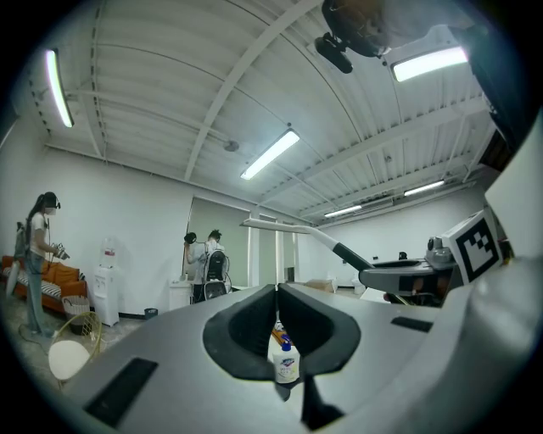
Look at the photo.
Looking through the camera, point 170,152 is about 1.7 m away.
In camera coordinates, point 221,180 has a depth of 2.7 m.
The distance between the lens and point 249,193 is 3.3 m.
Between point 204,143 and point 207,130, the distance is 0.5 m.
